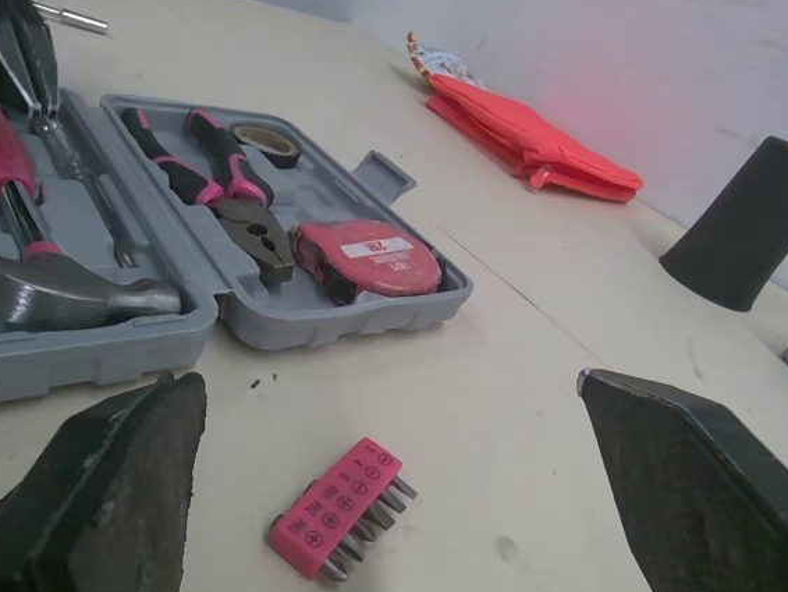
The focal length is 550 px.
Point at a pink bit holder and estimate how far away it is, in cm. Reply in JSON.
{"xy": [337, 509], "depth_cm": 14.9}
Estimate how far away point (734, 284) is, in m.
0.460
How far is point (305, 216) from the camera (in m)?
0.264
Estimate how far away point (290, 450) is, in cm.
16.8
